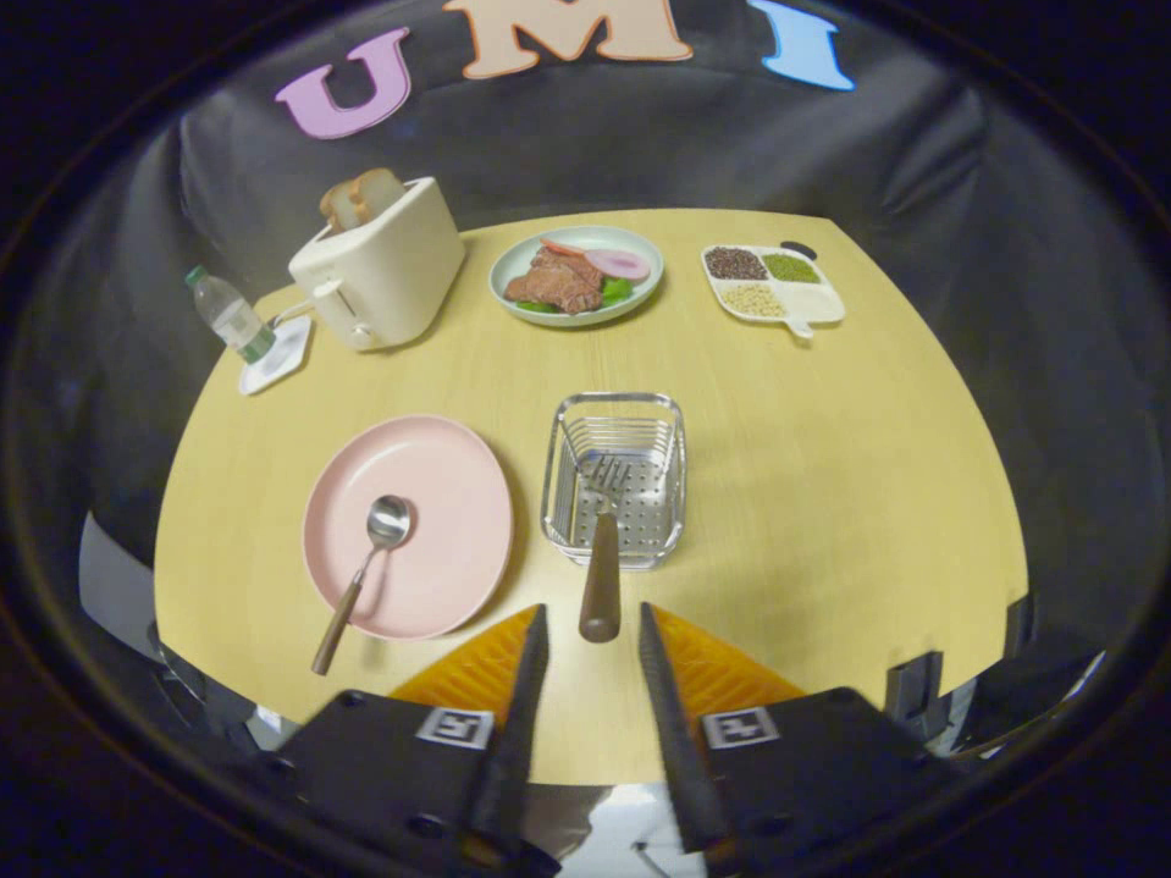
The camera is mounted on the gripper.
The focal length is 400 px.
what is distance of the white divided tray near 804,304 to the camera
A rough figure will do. roughly 15 in
